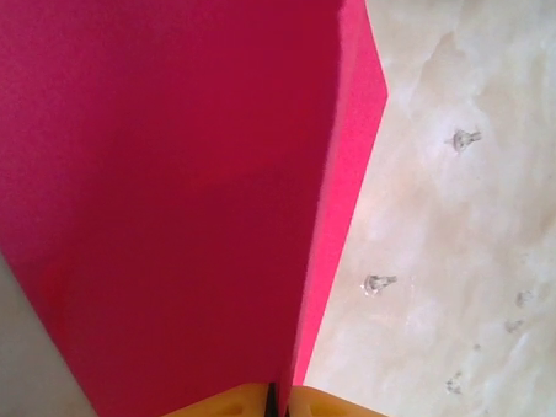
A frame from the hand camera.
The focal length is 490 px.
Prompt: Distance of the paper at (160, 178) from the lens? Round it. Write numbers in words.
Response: Four inches.

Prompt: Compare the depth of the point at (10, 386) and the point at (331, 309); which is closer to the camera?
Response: The point at (10, 386).

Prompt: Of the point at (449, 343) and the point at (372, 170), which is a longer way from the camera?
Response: The point at (449, 343).

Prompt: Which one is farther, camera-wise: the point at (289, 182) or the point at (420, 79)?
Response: The point at (420, 79).

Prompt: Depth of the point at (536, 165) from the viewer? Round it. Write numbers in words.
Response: Seven inches.

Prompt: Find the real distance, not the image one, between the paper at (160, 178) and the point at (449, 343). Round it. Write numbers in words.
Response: Four inches.

